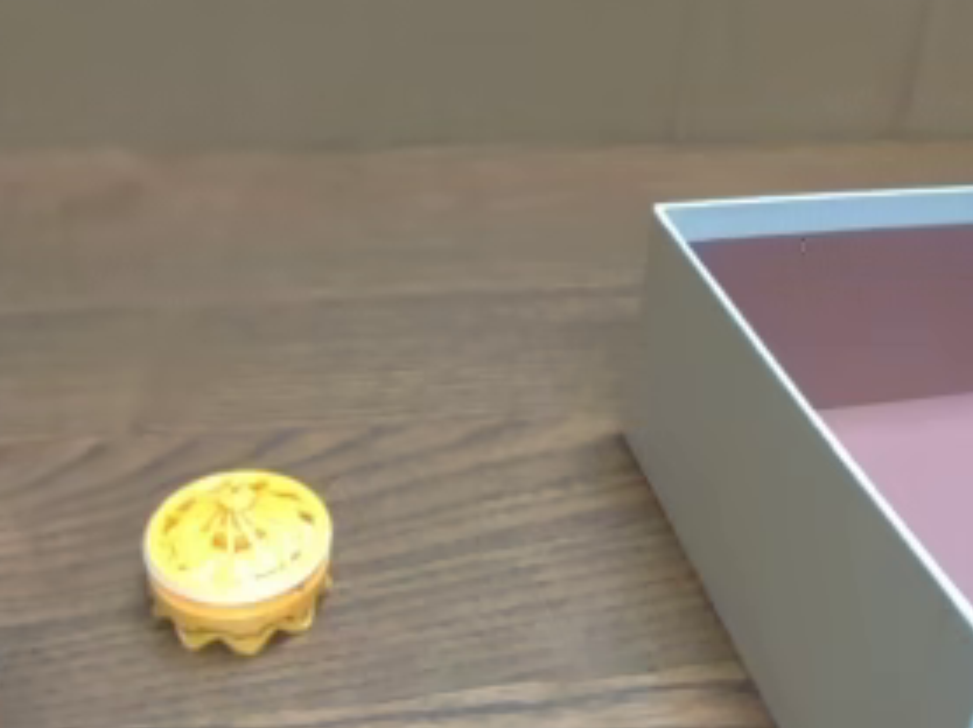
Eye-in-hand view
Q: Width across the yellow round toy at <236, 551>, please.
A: 49 millimeters
